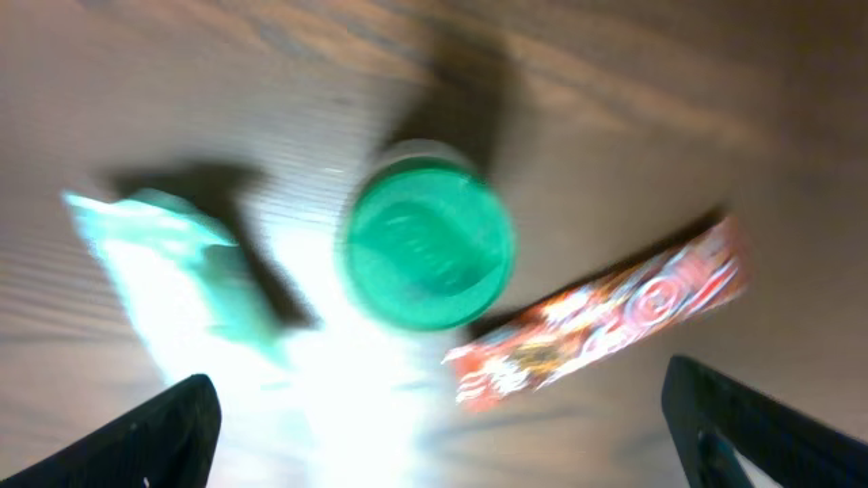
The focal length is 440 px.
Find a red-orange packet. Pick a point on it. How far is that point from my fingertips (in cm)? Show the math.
Where the fingertips would meet: at (429, 403), depth ≈ 9.5 cm
Red-orange packet: at (583, 324), depth ≈ 25.6 cm
Ahead = object depth - fingertip depth = 25.6 - 9.5 = 16.1 cm
Right of the fingertips ≈ 9.0 cm
Down from the fingertips ≈ 1.3 cm
Straight-line distance = sqrt(ahead^2 + right^2 + down^2) = sqrt(16.1^2 + 9.0^2 + 1.3^2) = 18.5 cm
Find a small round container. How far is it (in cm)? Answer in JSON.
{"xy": [426, 255], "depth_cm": 15.2}
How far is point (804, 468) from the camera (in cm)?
6.1
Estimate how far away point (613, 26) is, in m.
0.22
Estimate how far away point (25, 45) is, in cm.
20.8
